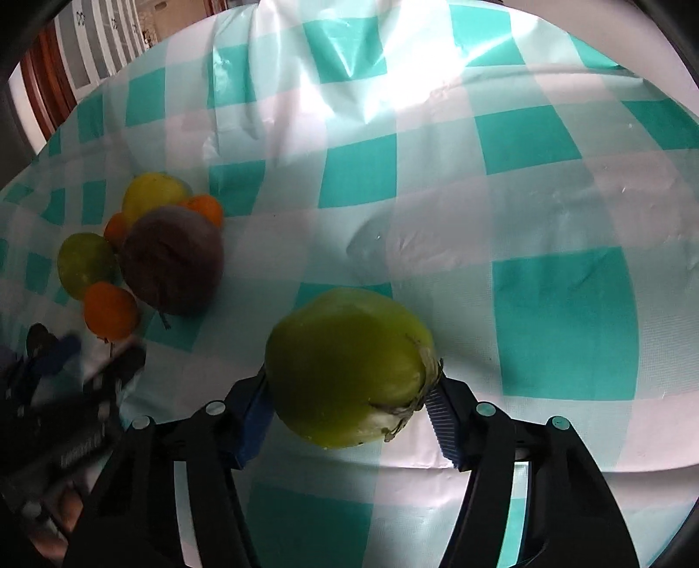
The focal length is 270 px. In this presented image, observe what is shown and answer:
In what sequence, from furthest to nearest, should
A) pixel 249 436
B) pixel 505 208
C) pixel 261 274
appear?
pixel 261 274, pixel 505 208, pixel 249 436

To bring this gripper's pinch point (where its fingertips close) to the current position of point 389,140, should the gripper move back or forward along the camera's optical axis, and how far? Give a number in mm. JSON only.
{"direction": "forward", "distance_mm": 22}

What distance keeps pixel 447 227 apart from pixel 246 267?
120 millimetres

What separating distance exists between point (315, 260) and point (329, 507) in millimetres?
130

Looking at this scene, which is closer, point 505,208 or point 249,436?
point 249,436

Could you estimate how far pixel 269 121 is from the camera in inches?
6.78

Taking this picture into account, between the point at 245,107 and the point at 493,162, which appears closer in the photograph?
the point at 493,162

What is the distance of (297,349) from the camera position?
84 mm

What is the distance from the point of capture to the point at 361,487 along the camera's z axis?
0.298 ft

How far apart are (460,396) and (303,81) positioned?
0.209m

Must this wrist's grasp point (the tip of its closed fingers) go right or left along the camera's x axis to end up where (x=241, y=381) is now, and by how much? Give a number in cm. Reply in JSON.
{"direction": "left", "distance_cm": 4.2}

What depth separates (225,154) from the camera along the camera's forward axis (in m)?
0.190

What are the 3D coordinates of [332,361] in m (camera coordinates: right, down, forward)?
(-0.006, 0.022, 0.079)

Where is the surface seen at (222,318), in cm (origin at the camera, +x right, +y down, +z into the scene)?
(-7.5, 1.6, 14.3)

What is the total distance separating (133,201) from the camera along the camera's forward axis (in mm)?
147

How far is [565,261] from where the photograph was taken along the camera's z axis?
0.223ft

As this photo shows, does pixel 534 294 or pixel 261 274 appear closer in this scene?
pixel 534 294

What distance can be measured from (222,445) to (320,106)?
0.661 ft

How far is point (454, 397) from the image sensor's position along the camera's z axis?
3.23 inches

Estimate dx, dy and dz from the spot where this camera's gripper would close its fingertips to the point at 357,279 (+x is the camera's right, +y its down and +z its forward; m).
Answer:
(0.002, -0.042, 0.012)

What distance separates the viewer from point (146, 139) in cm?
17.4

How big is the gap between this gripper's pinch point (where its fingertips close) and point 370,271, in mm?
47

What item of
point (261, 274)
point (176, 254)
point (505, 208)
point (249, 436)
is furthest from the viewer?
point (261, 274)

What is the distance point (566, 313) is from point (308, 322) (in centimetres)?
8.4

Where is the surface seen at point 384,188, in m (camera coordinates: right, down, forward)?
(0.019, -0.058, 0.147)

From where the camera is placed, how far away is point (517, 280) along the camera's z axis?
3.11 inches

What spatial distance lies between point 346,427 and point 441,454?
0.049 meters
